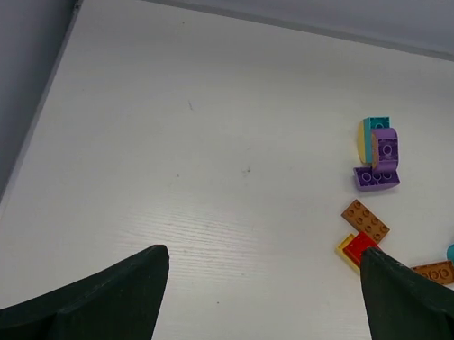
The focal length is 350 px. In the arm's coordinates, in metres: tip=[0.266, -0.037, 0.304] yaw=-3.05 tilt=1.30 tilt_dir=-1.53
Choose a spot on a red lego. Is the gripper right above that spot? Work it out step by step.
Red lego: pixel (351, 252)
Going straight down, the gripper lands at: (225, 325)
Gap right in the image ≈ 0.151 m
Gap up in the image ≈ 0.089 m
Image right, in the arm's axes = (cos(yaw), sin(yaw)) = (cos(-3.05), sin(-3.05)) = (-0.996, -0.091)
Image up, in the arm's axes = (-sin(yaw), cos(yaw)) = (0.091, -0.996)
Move = gap right · image right + gap up · image up = 0.151 · (-0.996, -0.091) + 0.089 · (0.091, -0.996) = (-0.142, -0.102) m
Goal = tip + move = (0.266, -0.037) + (-0.142, -0.102) = (0.124, -0.139) m
Length of the move = √((-0.142)² + (-0.102)²) = 0.175 m
Lined up (within 0.02 m)? 0.175 ≥ 0.02, so no
